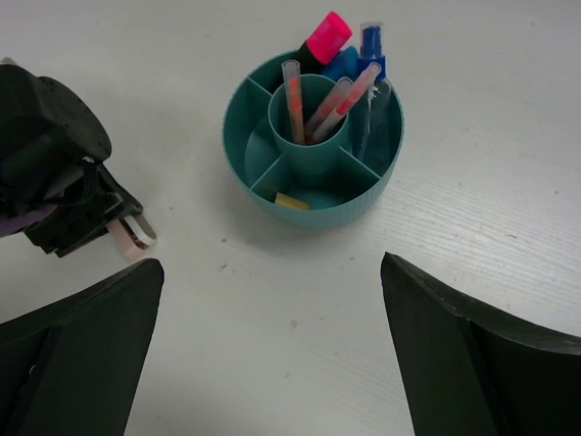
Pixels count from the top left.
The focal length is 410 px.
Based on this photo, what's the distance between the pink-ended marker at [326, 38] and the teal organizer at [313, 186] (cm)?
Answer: 12.8
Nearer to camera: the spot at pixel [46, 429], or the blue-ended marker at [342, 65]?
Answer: spot at pixel [46, 429]
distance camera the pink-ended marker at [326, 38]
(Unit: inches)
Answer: 12.6
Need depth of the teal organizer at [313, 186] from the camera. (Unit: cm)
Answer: 37.9
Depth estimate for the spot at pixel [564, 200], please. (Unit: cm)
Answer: 37.8
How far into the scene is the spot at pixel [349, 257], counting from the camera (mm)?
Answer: 389
